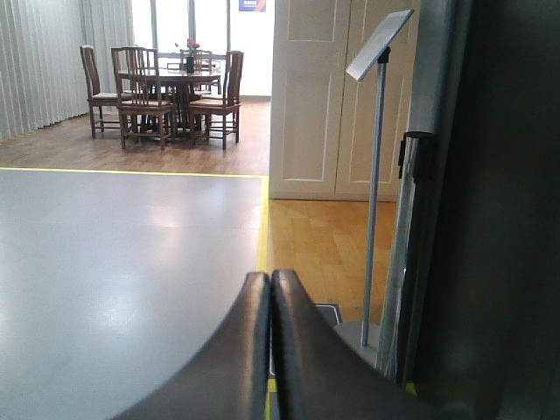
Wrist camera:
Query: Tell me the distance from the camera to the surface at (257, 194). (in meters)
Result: 3.20 m.
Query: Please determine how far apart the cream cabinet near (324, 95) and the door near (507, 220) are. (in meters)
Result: 2.11 m.
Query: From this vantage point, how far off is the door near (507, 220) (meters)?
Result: 0.87 m.
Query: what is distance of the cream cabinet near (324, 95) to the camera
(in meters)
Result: 2.87 m.
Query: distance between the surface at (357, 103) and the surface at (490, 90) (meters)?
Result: 1.98 m.
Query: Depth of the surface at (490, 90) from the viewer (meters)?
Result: 0.93 m.
